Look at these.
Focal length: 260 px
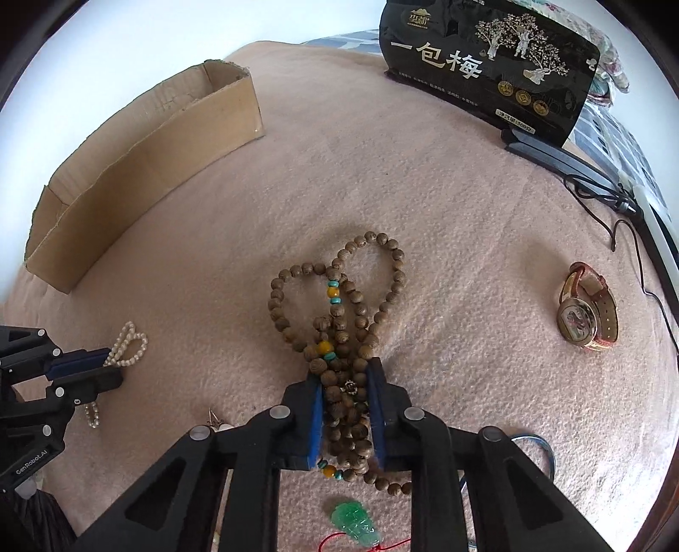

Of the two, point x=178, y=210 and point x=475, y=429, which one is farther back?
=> point x=178, y=210
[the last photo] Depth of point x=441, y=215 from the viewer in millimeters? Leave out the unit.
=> 153
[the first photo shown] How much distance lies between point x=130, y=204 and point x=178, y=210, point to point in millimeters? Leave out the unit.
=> 47
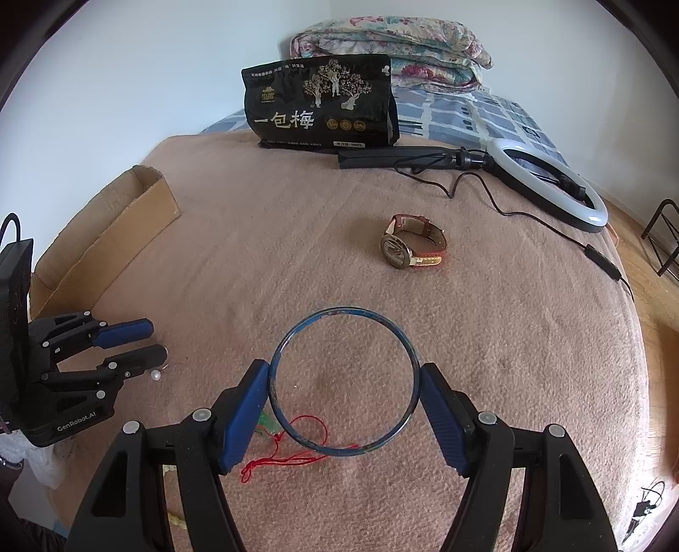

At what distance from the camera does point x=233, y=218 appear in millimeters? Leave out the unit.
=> 274
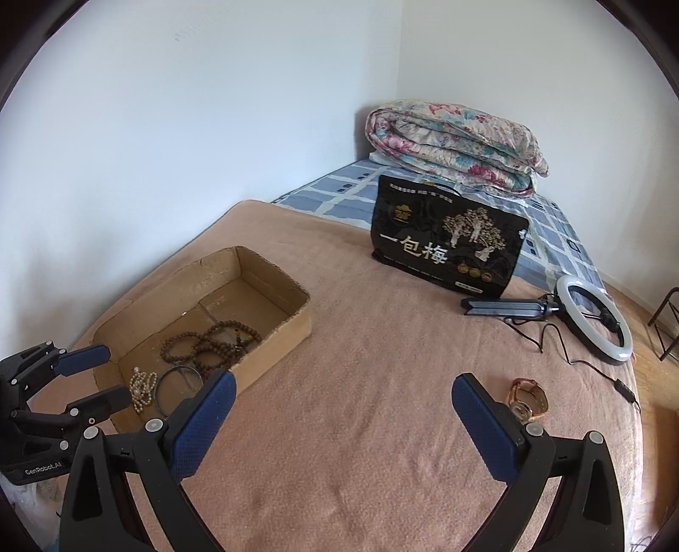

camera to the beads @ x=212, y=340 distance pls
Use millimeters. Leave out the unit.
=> 294
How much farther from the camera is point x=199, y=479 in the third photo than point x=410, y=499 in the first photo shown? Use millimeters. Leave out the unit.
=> 88
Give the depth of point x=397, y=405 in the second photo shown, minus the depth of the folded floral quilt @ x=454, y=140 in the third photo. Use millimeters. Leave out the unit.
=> -647
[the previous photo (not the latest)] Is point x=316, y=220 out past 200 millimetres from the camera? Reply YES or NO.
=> YES
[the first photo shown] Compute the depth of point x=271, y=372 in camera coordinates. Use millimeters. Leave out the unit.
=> 121
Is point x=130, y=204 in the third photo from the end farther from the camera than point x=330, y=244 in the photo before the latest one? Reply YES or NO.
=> NO
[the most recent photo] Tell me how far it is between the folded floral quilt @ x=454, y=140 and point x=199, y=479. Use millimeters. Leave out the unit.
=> 1140
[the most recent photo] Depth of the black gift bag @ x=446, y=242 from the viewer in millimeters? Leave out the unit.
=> 367
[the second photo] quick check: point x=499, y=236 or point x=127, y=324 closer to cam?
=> point x=127, y=324
